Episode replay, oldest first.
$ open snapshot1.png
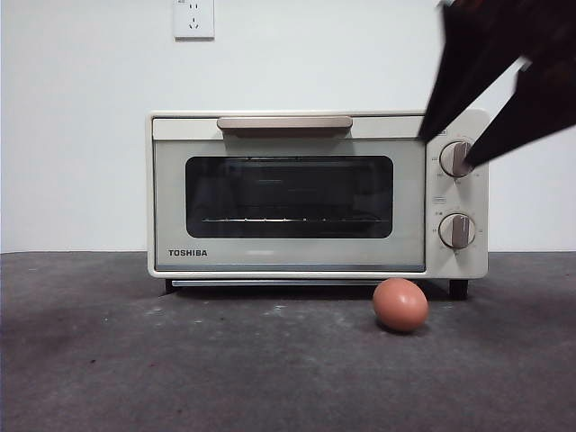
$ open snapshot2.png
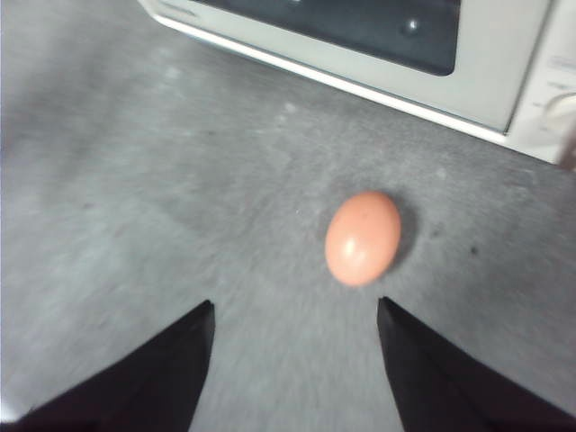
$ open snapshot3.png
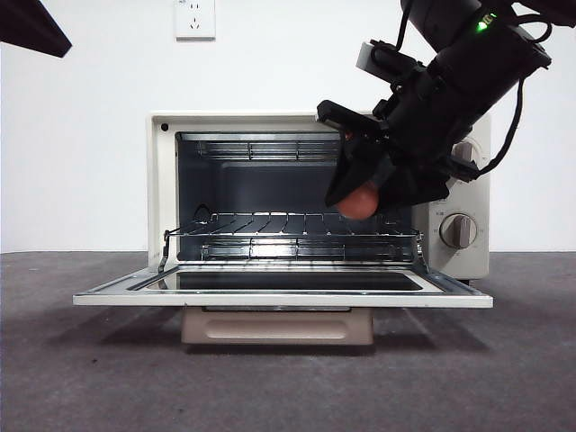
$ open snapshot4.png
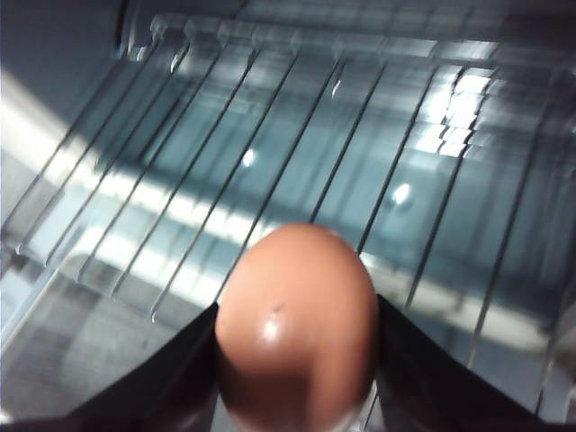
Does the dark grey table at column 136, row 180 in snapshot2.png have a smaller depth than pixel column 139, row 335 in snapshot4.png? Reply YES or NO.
NO.

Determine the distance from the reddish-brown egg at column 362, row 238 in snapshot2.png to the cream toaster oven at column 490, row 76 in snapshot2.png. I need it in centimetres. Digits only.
10.5

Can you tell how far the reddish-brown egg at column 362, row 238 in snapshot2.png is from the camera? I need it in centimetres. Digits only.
23.6

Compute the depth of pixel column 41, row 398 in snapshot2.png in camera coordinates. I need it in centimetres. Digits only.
30.0

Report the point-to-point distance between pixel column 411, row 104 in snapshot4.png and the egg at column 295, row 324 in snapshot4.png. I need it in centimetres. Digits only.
19.0

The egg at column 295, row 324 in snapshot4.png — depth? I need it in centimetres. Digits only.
9.0

